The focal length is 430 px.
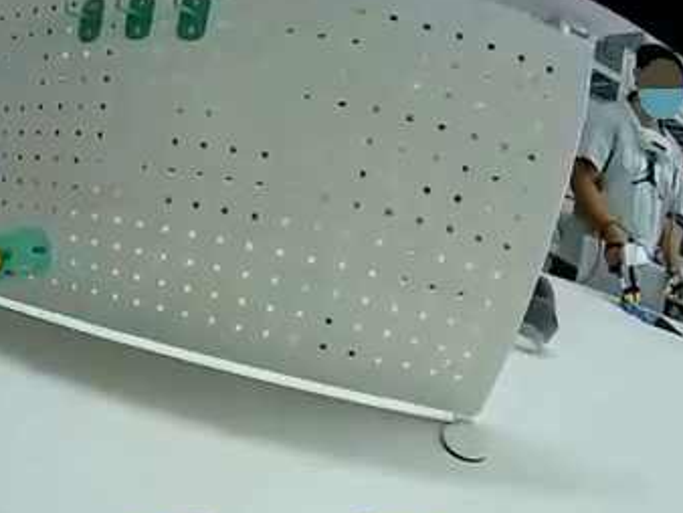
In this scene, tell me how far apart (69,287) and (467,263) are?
38.0cm

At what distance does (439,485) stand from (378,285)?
0.172 meters

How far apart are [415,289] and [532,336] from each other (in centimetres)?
34.5

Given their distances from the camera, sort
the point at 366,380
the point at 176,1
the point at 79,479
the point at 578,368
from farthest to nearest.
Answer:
1. the point at 578,368
2. the point at 366,380
3. the point at 176,1
4. the point at 79,479

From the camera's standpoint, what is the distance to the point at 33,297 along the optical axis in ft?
1.236

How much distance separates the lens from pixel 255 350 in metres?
0.378

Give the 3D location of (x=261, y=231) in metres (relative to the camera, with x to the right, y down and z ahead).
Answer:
(-0.065, -0.021, 0.346)

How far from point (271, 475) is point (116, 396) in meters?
0.150

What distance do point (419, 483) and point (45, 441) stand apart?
29.1 cm

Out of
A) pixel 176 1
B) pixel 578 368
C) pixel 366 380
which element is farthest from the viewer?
pixel 578 368

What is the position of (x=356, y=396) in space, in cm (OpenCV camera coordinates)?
(1.6, 13.1, 38.6)

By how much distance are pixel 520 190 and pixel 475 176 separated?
40mm

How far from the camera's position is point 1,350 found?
309 millimetres

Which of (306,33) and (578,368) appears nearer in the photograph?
(306,33)

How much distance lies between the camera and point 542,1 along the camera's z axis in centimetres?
231.9

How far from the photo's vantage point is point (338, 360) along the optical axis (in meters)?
0.376

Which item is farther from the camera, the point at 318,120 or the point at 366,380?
the point at 366,380

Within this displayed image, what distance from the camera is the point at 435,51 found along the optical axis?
0.297 m

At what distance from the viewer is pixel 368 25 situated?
0.294 metres

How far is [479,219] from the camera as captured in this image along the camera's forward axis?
333mm

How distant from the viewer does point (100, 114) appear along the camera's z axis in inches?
12.57

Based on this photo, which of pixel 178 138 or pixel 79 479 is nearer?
pixel 79 479

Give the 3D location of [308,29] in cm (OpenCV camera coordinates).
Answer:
(-1.9, -17.7, 29.7)
